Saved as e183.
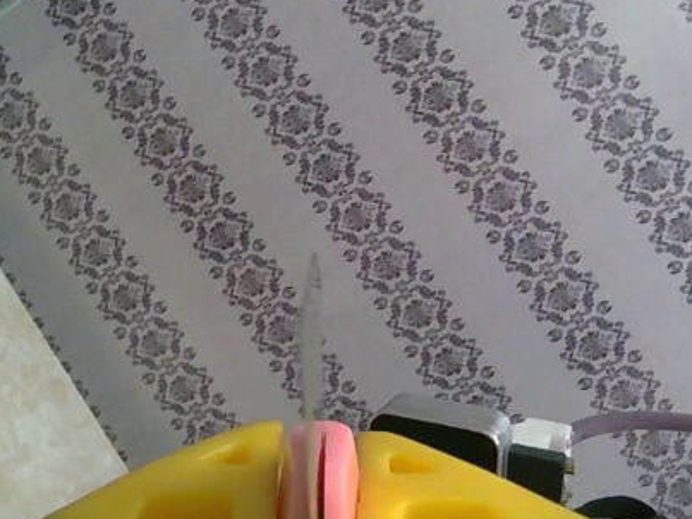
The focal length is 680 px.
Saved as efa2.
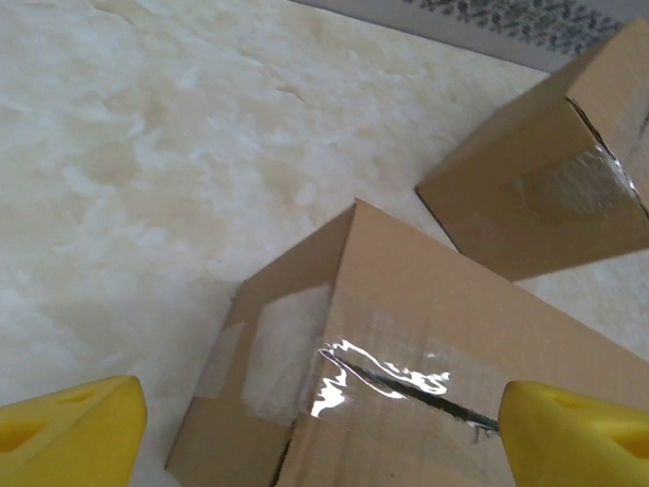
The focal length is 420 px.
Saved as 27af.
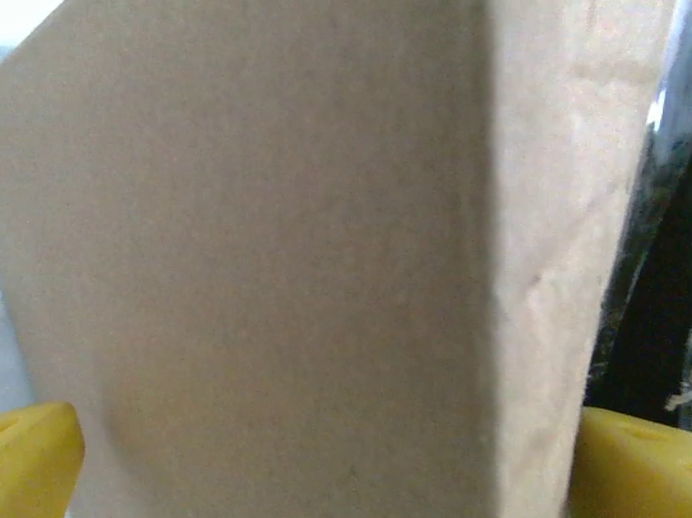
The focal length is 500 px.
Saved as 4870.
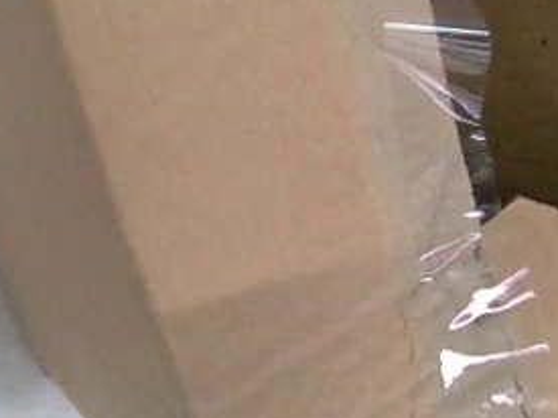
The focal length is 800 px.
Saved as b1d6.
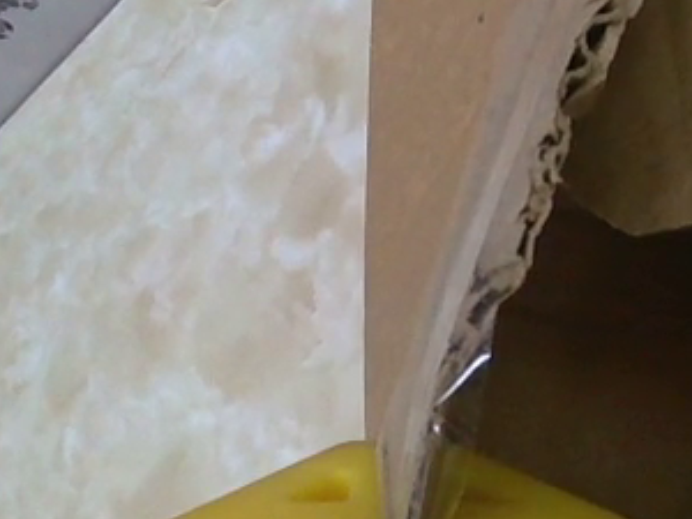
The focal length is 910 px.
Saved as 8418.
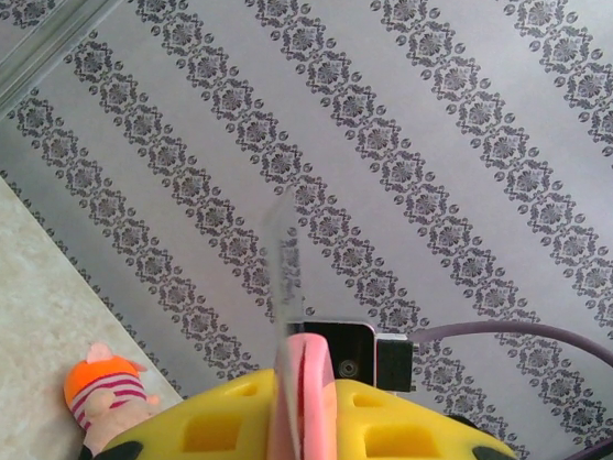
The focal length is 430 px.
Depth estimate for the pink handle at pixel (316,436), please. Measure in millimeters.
56
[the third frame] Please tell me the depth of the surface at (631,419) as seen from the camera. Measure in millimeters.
88
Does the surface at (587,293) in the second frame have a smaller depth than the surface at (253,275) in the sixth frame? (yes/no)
yes
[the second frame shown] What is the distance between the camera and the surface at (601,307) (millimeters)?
524
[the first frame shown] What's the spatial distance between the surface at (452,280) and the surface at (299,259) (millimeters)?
161
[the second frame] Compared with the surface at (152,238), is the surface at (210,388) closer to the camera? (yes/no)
yes
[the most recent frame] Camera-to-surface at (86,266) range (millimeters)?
707
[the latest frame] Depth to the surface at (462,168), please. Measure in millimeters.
629
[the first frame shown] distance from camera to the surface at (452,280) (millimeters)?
706
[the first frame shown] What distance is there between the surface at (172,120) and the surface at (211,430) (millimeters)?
342
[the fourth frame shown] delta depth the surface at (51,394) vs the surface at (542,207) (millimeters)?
107
